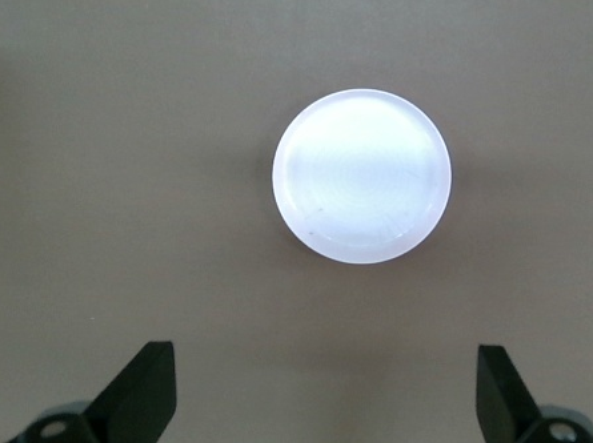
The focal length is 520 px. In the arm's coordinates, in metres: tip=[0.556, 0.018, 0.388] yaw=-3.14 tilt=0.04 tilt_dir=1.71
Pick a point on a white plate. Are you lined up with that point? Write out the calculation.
White plate: at (363, 160)
Going straight down, the gripper lands at: (348, 169)
Gap right in the picture ~ 0.015 m
Gap up in the picture ~ 0.010 m
Picture right, in the arm's axes = (cos(yaw), sin(yaw)) = (cos(-3.14), sin(-3.14)) = (-1.000, -0.002)
Picture up, in the arm's axes = (-sin(yaw), cos(yaw)) = (0.002, -1.000)
Move = gap right * picture right + gap up * picture up = 0.015 * (-1.000, -0.002) + 0.010 * (0.002, -1.000) = (-0.015, -0.010) m
New position = tip + move = (0.556, 0.018) + (-0.015, -0.010) = (0.541, 0.008) m
Length of the move = sqrt((-0.015)**2 + (-0.010)**2) = 0.018 m
Lined up (within 0.02 m)? 0.018 < 0.02, so yes
